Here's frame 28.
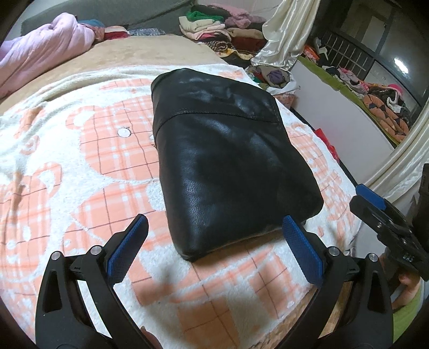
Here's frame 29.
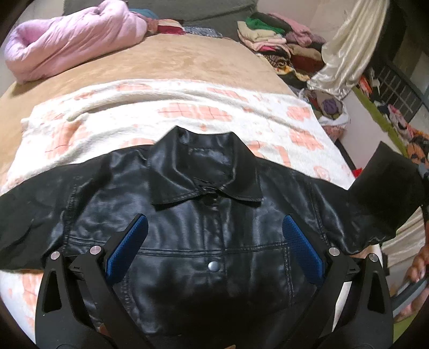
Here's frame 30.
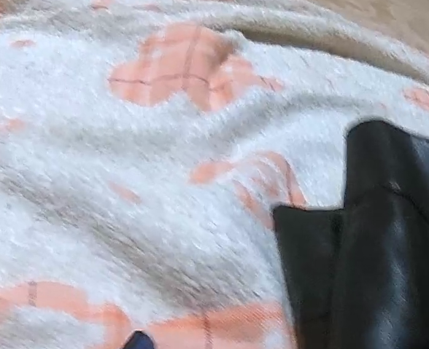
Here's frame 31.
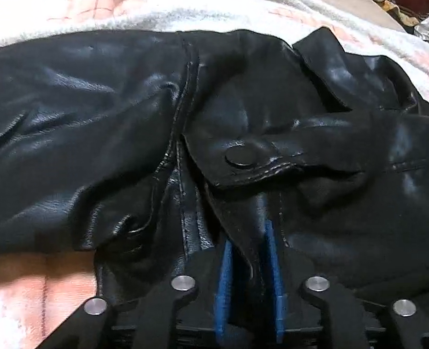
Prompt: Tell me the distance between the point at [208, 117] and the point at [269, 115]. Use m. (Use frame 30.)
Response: 0.048 m

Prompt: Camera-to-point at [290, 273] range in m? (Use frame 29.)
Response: 0.211 m

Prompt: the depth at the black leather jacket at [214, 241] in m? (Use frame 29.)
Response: 0.222 m

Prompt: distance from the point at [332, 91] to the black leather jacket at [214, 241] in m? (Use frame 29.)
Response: 1.819 m

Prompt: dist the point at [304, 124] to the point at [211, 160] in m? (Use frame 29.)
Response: 0.417 m

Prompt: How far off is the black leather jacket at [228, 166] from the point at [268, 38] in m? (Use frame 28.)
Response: 1.945 m

